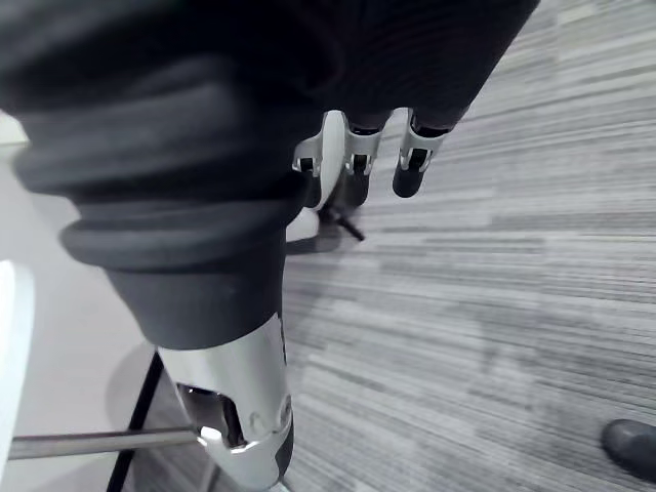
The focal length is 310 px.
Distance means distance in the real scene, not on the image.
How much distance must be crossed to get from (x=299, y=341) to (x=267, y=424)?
0.80 meters

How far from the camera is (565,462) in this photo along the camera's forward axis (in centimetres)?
45.5

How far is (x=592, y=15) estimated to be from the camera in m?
0.66

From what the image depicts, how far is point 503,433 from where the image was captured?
1.677 feet

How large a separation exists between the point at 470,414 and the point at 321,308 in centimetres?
42.1

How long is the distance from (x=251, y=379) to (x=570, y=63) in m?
0.93

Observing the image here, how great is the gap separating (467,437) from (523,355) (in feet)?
0.57

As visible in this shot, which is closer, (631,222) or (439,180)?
(631,222)

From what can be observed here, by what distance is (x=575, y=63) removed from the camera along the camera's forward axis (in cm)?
64.9

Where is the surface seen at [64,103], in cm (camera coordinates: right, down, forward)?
(-3.3, -2.0, 3.9)

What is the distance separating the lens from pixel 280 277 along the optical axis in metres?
0.07

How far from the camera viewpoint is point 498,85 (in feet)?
2.44

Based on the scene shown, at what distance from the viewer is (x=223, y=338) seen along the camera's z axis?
0.198ft

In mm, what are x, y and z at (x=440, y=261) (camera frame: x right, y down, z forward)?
(268, 10, 680)

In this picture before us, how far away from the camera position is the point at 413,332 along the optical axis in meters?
0.66

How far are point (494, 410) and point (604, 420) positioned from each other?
14.8cm

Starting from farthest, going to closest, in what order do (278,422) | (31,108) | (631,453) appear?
(631,453) → (278,422) → (31,108)

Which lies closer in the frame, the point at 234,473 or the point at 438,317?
the point at 234,473

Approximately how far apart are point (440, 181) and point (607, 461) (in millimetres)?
588

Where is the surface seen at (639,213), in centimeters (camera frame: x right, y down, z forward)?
(53.6, -7.3, 50.6)

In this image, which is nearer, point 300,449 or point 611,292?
point 611,292

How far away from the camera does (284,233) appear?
6.3 cm

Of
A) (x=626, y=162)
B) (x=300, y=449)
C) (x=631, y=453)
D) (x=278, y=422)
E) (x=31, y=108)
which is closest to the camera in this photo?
(x=31, y=108)
